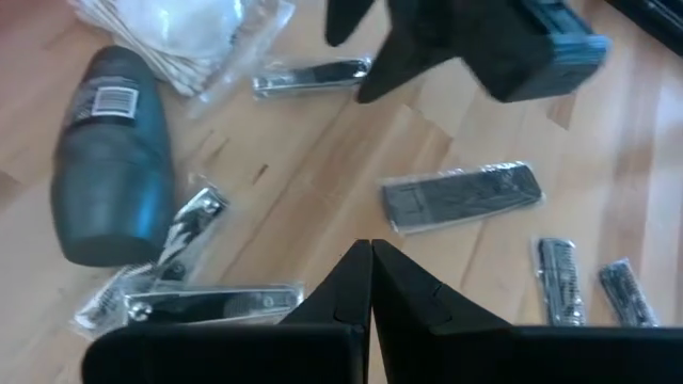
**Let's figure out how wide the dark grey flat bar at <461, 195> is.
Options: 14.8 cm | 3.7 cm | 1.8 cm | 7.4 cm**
3.7 cm

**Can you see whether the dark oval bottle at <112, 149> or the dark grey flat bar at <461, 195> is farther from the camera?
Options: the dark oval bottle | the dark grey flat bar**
the dark grey flat bar

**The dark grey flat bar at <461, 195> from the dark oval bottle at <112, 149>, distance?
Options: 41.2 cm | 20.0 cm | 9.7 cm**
20.0 cm

